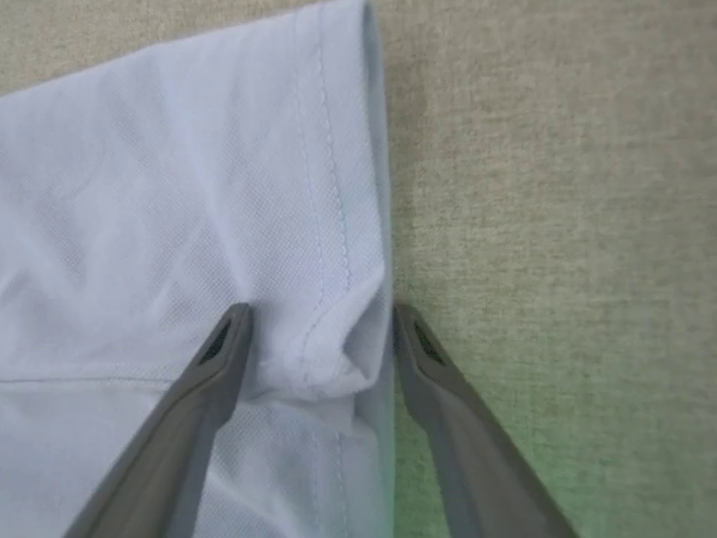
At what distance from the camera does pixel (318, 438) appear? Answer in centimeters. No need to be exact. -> roughly 10 centimeters
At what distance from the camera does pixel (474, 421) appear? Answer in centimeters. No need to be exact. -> roughly 7 centimeters
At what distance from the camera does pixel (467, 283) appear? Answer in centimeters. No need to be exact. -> roughly 9 centimeters
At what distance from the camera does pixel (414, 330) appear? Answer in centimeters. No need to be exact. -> roughly 9 centimeters
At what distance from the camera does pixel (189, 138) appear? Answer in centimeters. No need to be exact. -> roughly 10 centimeters
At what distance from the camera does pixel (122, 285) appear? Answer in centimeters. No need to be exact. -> roughly 11 centimeters
